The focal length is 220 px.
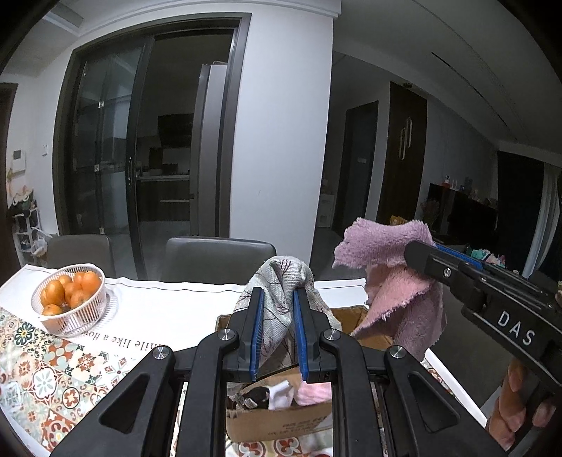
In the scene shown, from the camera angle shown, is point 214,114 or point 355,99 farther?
point 355,99

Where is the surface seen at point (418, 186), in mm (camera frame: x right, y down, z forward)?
(1838, -688, 2338)

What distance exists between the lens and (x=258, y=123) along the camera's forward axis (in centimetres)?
117.3

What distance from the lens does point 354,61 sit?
1653 millimetres

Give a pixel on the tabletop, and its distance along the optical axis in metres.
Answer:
(165, 309), 0.464 metres

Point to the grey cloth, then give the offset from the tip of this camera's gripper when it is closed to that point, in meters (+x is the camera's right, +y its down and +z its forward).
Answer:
(281,281), offset (0.002, -0.010, -0.007)

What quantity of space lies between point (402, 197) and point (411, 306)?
2.704 m

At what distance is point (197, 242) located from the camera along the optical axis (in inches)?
24.82

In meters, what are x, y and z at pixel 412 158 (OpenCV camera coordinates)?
(1.657, -0.996, 2.163)

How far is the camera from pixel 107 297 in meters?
0.446

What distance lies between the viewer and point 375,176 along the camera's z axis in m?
2.405

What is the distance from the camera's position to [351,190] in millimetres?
3084

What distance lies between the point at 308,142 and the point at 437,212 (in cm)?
202.1

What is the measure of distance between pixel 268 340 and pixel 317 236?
323.3 cm

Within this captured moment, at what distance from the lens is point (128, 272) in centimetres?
147.4

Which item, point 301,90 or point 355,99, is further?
point 355,99

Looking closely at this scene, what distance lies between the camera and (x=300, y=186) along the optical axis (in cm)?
136.7

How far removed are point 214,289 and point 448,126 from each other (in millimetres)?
3531

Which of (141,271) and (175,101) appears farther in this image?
(175,101)
